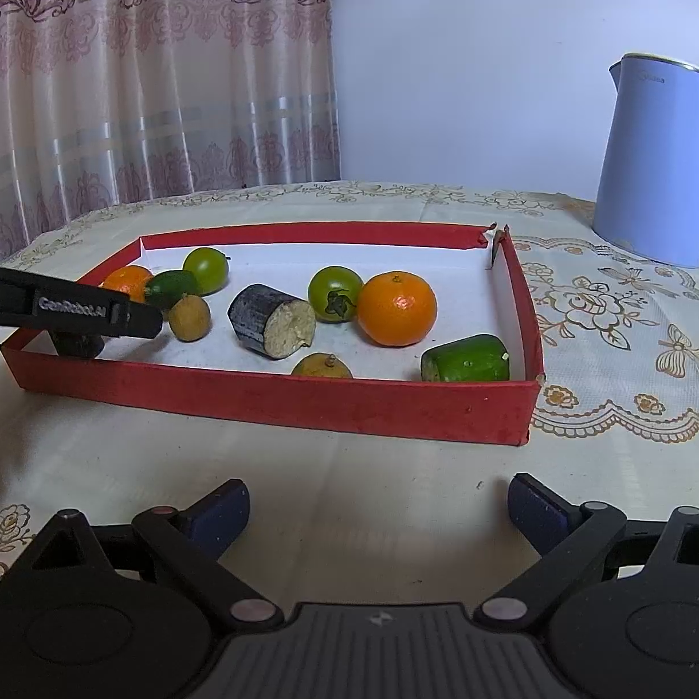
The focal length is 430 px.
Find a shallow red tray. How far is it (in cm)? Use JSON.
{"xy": [464, 412], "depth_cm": 16.3}
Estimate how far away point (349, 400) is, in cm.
16.5
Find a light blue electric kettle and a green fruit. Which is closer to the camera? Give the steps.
Light blue electric kettle: at (662, 208), depth ≈ 34.1 cm
Green fruit: at (333, 290), depth ≈ 23.6 cm
Depths: 23.6 < 34.1
Closer: green fruit
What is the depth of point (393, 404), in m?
0.164
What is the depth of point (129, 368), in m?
0.172
